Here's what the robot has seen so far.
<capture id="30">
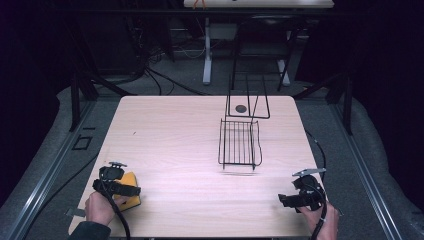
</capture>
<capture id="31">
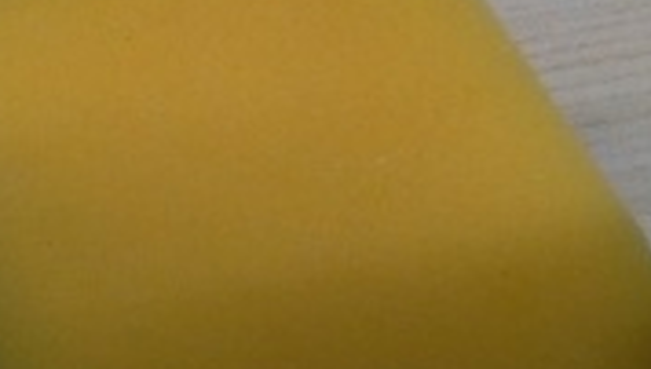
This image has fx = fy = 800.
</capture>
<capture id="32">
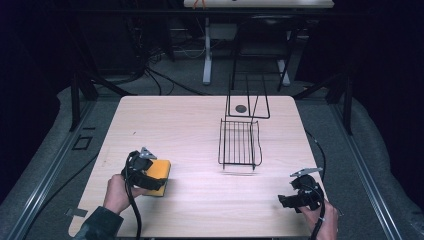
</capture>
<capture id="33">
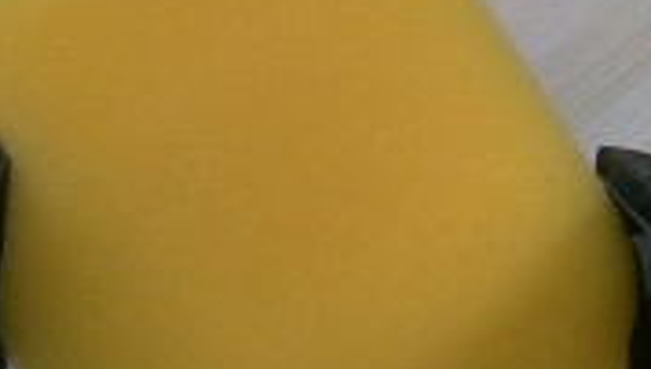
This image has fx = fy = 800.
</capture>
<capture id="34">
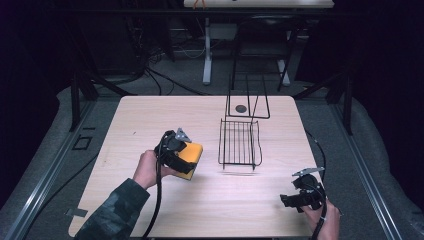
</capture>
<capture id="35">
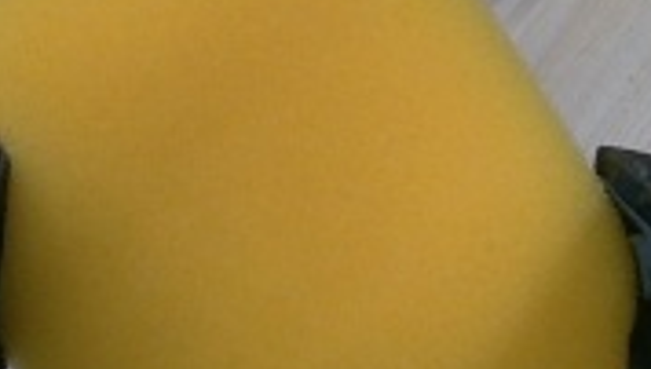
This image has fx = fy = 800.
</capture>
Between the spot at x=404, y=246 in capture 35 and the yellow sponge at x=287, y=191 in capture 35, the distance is 0.015 m.
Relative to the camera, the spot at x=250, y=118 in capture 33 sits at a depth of 0.097 m.
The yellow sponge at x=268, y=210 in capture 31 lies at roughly 0.095 m from the camera.
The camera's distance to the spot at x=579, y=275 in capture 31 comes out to 0.098 m.
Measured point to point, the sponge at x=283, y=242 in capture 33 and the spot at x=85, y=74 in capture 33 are 0.033 m apart.
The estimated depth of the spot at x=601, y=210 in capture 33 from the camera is 0.098 m.
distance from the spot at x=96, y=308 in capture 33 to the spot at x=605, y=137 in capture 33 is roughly 0.137 m
